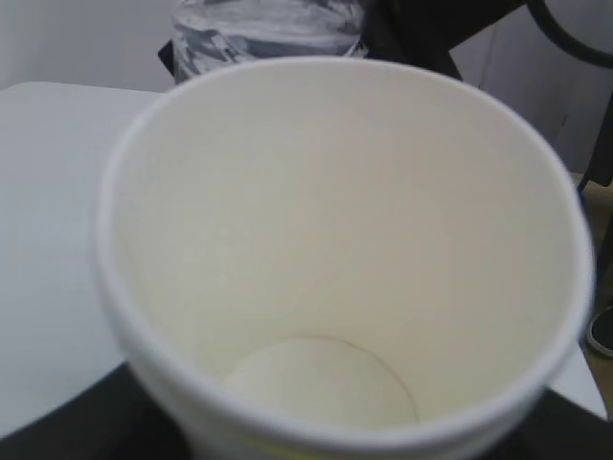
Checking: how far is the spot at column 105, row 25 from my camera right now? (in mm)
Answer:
647 mm
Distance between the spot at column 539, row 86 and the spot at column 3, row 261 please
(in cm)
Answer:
151.8 cm
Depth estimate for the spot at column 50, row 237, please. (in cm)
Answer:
35.2 cm
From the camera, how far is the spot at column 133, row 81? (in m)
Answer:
0.699 m
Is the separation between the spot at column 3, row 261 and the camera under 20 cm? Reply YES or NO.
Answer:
NO
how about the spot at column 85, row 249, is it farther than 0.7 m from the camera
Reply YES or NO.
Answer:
NO
